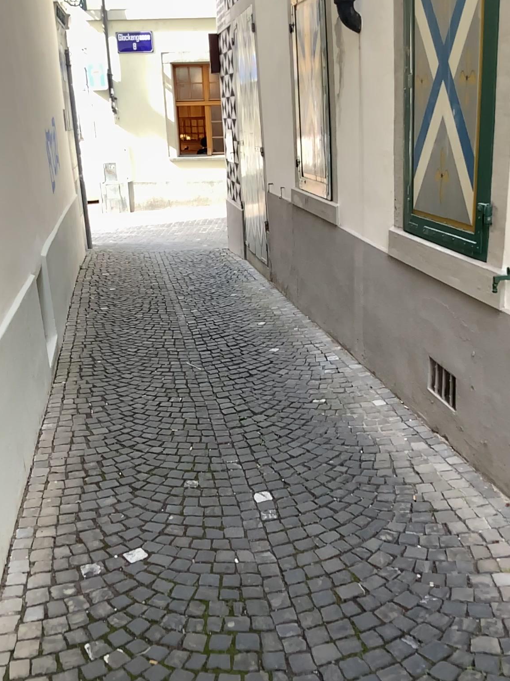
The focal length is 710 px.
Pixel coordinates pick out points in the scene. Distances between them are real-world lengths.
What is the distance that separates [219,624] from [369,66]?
3.17 metres

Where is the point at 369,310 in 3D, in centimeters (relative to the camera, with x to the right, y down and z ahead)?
(75, -19, 459)

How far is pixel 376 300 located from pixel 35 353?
2079 mm

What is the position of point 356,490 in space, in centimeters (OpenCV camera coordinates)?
(47, 69, 323)

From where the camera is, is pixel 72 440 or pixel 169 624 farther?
pixel 72 440

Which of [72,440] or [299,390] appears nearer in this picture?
[72,440]

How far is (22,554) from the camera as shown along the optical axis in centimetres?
278

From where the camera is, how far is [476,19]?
2.88 m

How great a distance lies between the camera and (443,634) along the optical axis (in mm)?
2276

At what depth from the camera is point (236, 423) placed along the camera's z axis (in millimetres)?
4037

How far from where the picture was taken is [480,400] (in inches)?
127

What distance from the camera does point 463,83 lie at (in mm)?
3063

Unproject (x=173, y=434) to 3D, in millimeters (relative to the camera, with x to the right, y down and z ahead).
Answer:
(-453, 517, 3921)

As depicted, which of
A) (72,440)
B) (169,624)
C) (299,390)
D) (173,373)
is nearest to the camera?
(169,624)

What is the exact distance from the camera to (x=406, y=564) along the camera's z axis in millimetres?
2656

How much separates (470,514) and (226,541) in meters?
1.02

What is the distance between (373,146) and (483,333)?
5.36 ft

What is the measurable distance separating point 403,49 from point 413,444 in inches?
79.8

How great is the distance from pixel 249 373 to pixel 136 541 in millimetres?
2087

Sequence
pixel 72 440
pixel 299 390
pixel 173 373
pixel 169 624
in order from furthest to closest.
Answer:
pixel 173 373
pixel 299 390
pixel 72 440
pixel 169 624

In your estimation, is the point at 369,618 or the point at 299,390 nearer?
the point at 369,618

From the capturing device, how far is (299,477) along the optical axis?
11.1 feet

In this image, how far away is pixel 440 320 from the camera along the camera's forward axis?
354 centimetres
